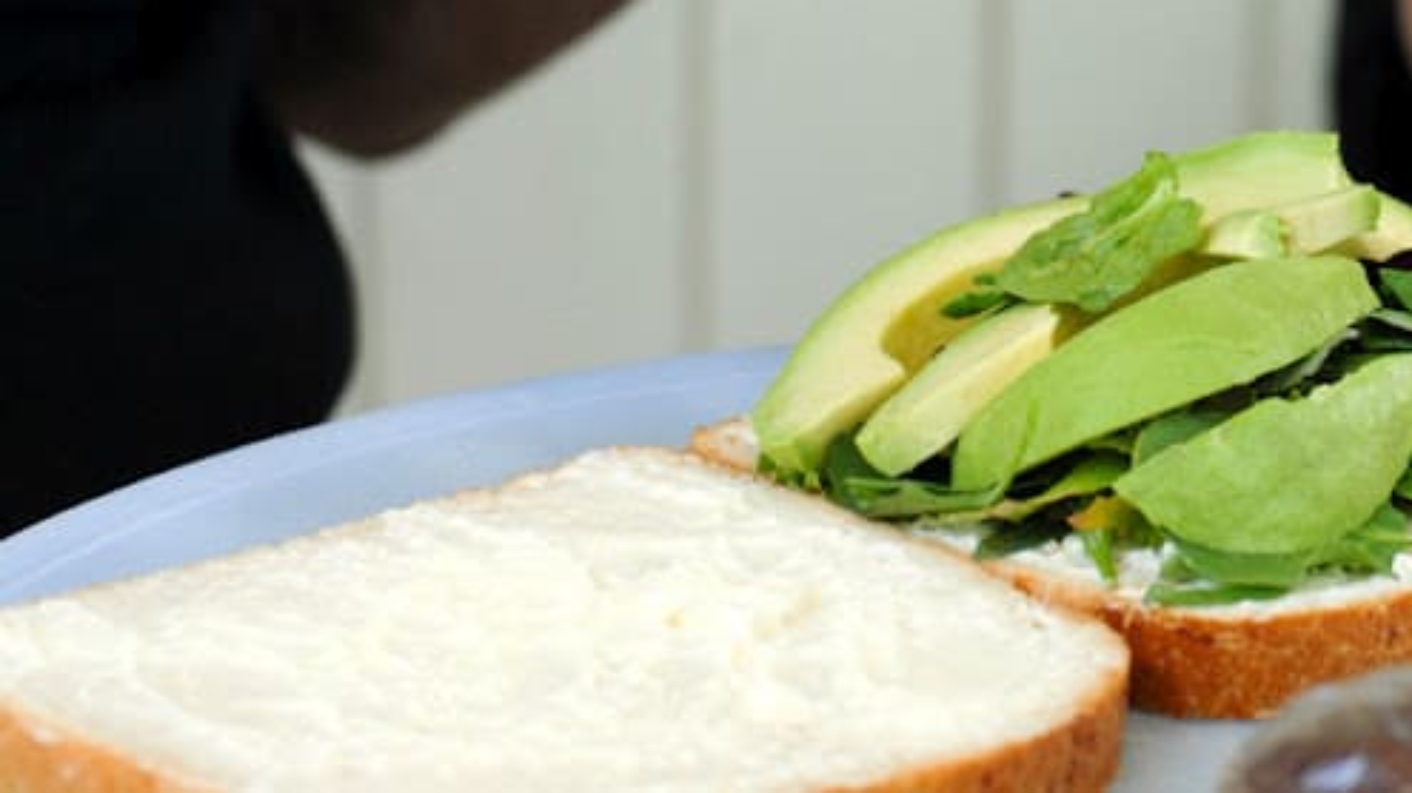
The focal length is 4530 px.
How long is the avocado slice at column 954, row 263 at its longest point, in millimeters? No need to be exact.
85 mm
